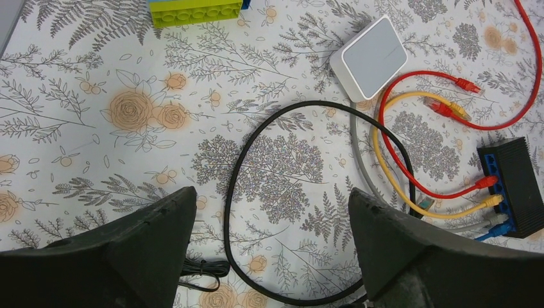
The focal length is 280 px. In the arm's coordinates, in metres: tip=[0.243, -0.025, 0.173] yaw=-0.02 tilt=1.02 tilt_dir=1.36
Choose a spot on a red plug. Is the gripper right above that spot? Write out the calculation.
Red plug: at (490, 179)
Spot straight below the gripper: (228, 190)
Gap right in the picture ~ 0.382 m
Gap up in the picture ~ 0.016 m
Picture right, in the arm's axes = (cos(yaw), sin(yaw)) = (cos(-0.02), sin(-0.02)) = (1.000, -0.020)
Picture up, in the arm's axes = (-sin(yaw), cos(yaw)) = (0.020, 1.000)
Move = gap right * picture right + gap up * picture up = 0.382 * (1.000, -0.020) + 0.016 * (0.020, 1.000) = (0.382, 0.008) m
Goal = tip + move = (0.243, -0.025) + (0.382, 0.008) = (0.625, -0.017) m
Length of the move = sqrt(0.382**2 + 0.008**2) = 0.382 m
Lined up (within 0.02 m)? 0.382 >= 0.02, so no
